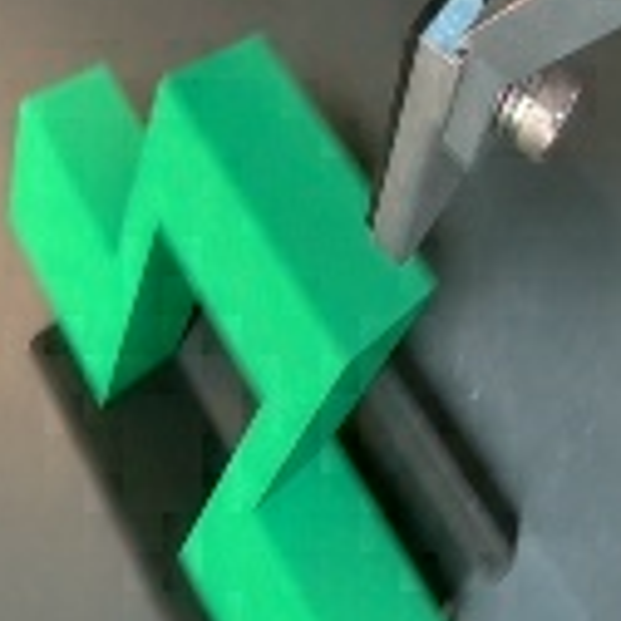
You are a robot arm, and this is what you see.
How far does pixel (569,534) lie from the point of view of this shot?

23.0 centimeters.

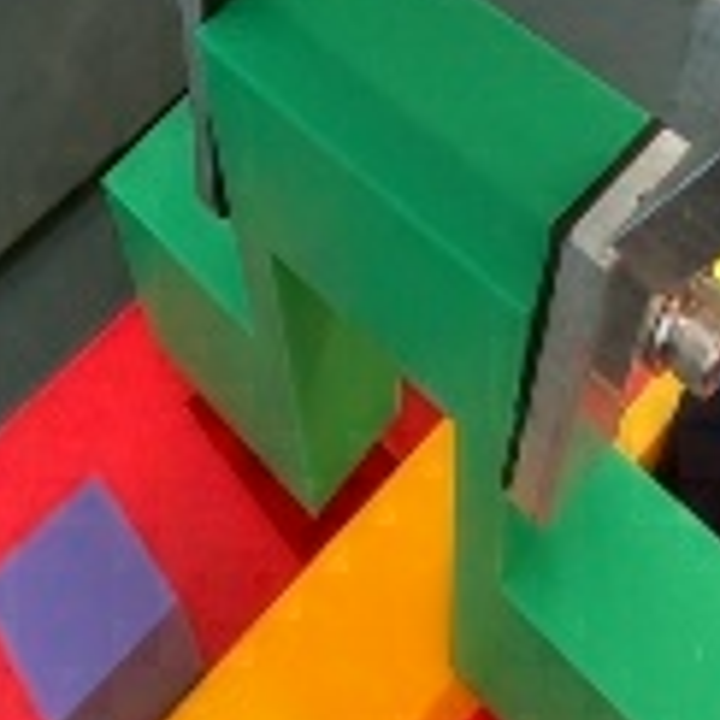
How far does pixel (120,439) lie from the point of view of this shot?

25.6 centimeters.

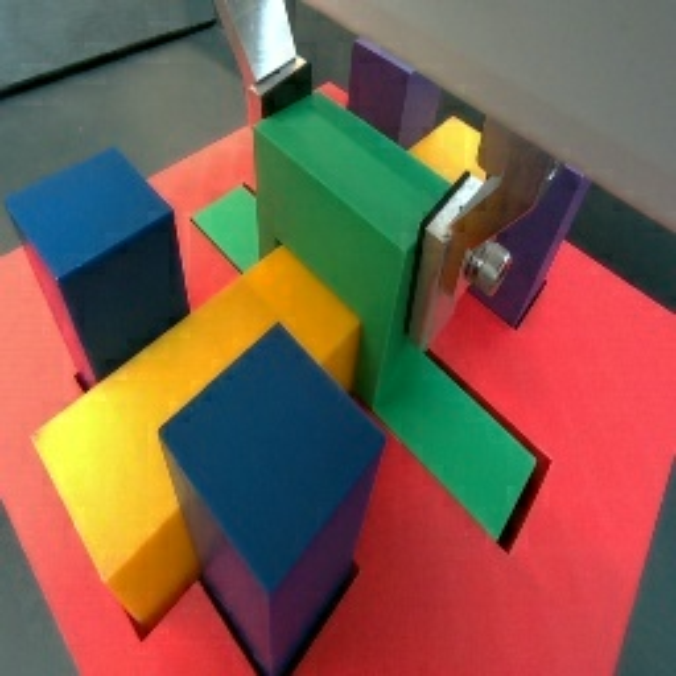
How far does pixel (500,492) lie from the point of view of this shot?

13.5 centimeters.

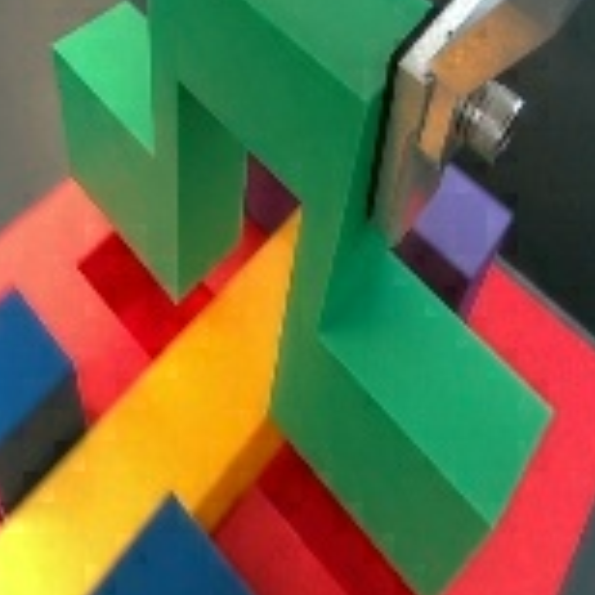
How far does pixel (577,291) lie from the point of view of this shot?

33.4 centimeters.

